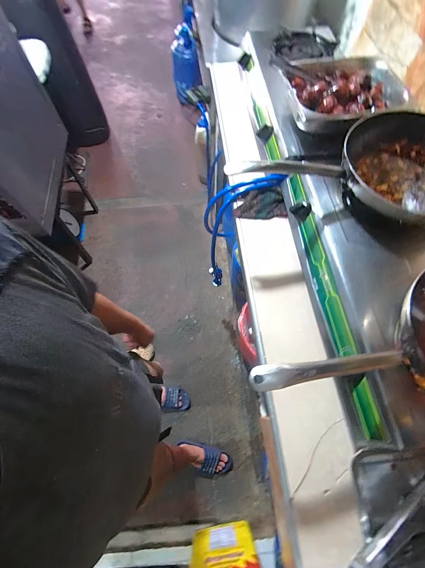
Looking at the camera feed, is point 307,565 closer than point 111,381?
No

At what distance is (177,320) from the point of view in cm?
150.9

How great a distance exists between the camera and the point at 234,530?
33.90 inches

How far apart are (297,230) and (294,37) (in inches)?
32.29

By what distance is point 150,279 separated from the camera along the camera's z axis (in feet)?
5.52

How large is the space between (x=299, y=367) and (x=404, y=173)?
0.61 meters

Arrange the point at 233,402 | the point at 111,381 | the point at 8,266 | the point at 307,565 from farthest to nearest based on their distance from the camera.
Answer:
the point at 233,402
the point at 307,565
the point at 111,381
the point at 8,266

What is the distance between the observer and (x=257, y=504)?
1.03 meters

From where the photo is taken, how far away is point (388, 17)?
3.013ft

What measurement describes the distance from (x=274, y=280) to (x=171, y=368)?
0.96m

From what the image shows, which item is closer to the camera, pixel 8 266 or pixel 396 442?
pixel 8 266

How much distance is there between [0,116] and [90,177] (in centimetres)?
109.2

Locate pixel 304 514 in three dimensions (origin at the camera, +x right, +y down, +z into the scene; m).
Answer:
(0.181, 0.459, 0.447)

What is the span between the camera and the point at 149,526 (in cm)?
99.1

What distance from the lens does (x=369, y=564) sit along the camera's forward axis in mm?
345

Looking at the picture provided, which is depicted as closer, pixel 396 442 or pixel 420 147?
pixel 396 442

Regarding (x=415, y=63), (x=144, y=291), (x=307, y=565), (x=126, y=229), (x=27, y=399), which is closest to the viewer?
(x=27, y=399)

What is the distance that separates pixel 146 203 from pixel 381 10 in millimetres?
1517

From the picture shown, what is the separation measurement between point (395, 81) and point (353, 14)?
646 mm

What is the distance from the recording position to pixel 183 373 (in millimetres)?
1380

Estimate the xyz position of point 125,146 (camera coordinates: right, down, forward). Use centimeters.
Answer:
(-77.0, -117.6, 227.8)

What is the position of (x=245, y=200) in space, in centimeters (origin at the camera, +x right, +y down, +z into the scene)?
(10.1, -25.2, 80.3)

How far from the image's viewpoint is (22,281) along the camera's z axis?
0.21m
